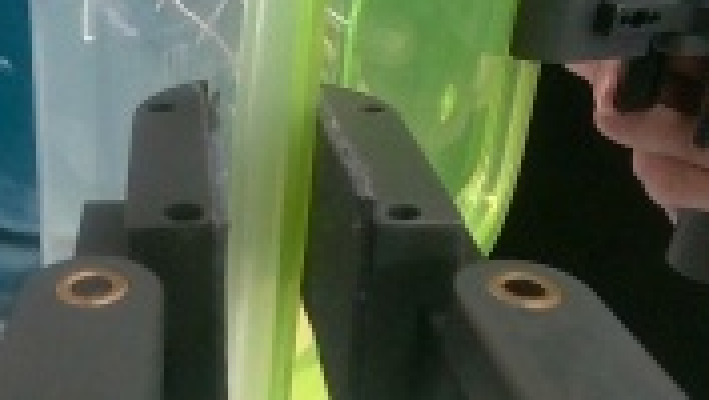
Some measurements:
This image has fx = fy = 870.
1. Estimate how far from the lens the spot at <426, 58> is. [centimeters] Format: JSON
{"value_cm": 21.6}
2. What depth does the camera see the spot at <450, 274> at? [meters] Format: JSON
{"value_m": 0.087}
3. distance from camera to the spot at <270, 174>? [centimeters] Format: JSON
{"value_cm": 10.2}
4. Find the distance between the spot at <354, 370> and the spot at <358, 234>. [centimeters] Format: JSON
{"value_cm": 1.4}
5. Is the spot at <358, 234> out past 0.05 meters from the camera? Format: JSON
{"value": true}
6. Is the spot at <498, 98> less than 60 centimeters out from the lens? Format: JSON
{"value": true}
